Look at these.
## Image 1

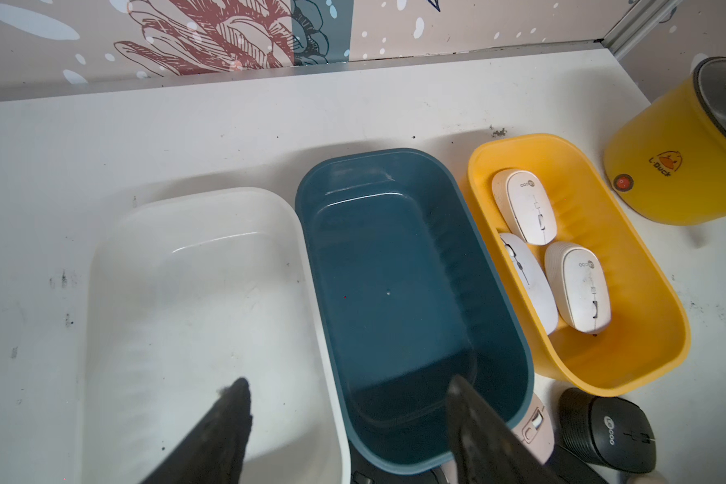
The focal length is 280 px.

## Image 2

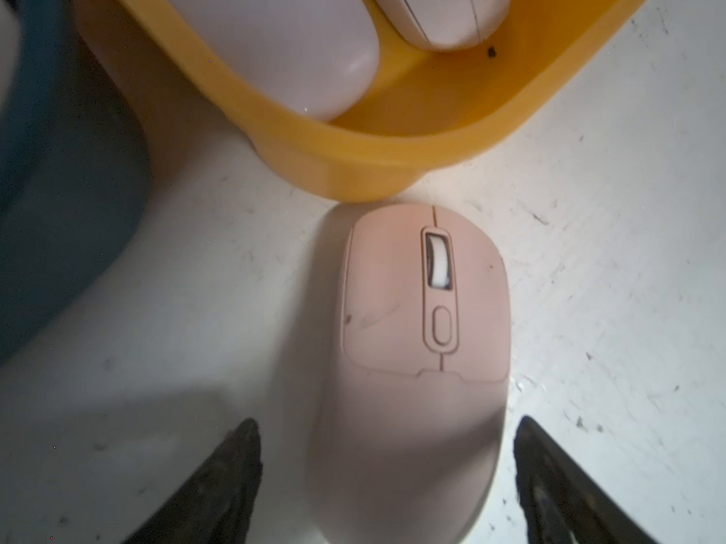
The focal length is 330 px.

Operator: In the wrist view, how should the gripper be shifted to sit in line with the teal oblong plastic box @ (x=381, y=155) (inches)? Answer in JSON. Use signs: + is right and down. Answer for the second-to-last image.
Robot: {"right_in": 1.4, "down_in": -1.0}
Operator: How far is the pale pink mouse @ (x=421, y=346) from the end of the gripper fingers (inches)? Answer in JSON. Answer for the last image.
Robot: {"result_in": 1.1}
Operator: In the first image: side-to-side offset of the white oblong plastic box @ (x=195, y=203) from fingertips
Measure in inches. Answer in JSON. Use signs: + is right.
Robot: {"right_in": -5.2}
